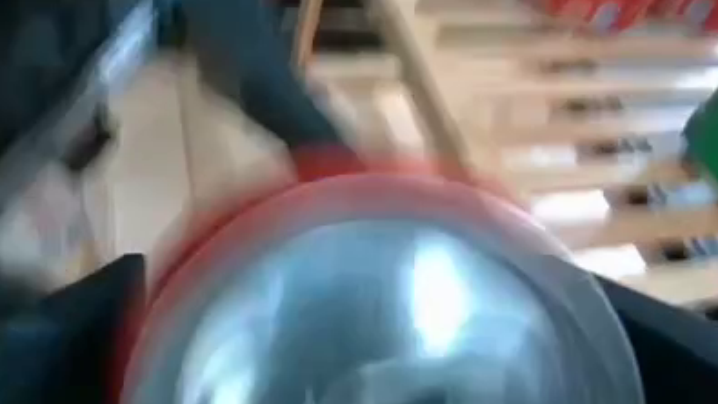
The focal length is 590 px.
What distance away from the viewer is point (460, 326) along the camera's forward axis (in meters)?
0.080

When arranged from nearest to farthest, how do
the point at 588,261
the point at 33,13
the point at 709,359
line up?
the point at 709,359, the point at 33,13, the point at 588,261

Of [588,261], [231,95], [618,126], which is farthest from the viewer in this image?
[618,126]

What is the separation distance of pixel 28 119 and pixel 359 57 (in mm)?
416

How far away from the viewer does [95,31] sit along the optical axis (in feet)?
0.449

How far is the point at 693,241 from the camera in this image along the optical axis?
0.257 metres

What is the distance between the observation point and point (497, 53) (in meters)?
0.297

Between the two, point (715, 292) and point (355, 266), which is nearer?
point (355, 266)

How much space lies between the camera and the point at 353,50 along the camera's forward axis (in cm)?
52.8

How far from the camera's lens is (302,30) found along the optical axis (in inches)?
17.91

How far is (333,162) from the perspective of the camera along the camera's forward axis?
0.147m

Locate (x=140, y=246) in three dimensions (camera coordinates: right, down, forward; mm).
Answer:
(-140, 29, 369)

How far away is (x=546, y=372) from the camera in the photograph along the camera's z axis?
3.21 inches

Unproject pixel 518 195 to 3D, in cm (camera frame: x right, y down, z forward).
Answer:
(6.3, -0.3, 24.3)

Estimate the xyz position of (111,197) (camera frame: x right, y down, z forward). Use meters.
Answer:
(-0.167, -0.003, 0.383)

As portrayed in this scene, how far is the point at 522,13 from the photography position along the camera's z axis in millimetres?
323

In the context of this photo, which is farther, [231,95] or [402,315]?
[231,95]

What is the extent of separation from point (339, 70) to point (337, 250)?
17.53 inches

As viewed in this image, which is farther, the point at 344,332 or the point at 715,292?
the point at 715,292

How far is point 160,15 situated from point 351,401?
0.370 ft

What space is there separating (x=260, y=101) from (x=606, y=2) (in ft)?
0.738

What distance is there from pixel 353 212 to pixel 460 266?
0.63 inches

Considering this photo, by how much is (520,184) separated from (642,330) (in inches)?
6.64
